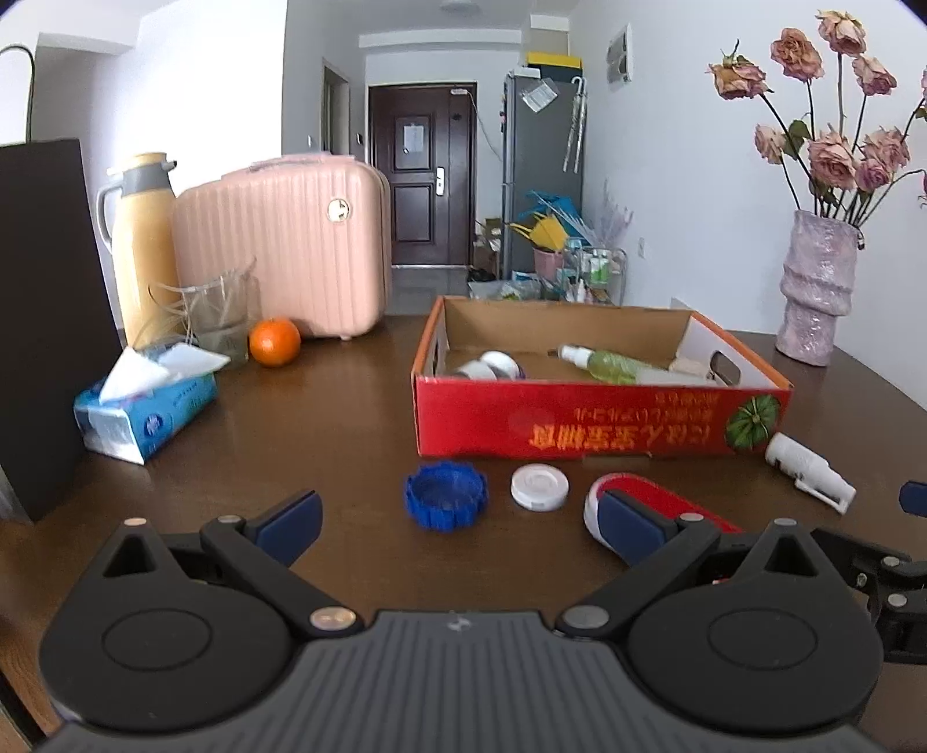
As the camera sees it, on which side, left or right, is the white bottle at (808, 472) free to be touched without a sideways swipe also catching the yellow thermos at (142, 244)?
right
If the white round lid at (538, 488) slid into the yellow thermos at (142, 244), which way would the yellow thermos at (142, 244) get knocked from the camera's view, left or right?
left
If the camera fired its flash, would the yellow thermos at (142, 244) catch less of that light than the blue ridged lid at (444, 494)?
yes
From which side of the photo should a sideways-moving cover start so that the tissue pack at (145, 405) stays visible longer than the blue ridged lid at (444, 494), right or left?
right
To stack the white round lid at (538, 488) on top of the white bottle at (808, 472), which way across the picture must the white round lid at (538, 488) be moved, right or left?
right
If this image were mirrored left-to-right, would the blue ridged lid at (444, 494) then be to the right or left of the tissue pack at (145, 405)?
left
